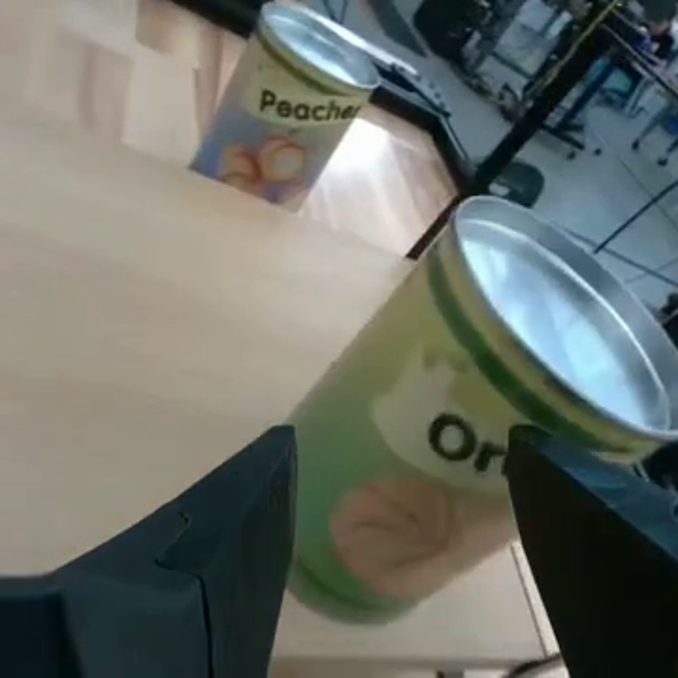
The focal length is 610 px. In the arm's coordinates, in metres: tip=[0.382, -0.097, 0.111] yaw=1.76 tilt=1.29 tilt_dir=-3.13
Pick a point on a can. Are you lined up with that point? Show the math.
Can: at (306, 76)
Where the gripper would land if lowered vertically: (227, 626)
Offset right in the picture ~ -0.029 m (measured in the arm's xy plane; from this camera angle, the point appears right of the landing spot)
Offset up in the picture ~ 0.228 m
Picture right, in the arm's axes = (cos(yaw), sin(yaw)) = (cos(1.76), sin(1.76)) = (-0.188, 0.982)
Picture up, in the arm's axes = (-sin(yaw), cos(yaw)) = (-0.982, -0.188)
Move = offset right * picture right + offset up * picture up = -0.029 * (-0.188, 0.982) + 0.228 * (-0.982, -0.188) = (-0.218, -0.071) m
New position = tip + move = (0.382, -0.097) + (-0.218, -0.071) = (0.164, -0.168) m
Length of the move = sqrt((-0.218)**2 + (-0.071)**2) = 0.229 m
Lined up (within 0.02 m)? 0.229 >= 0.02, so no
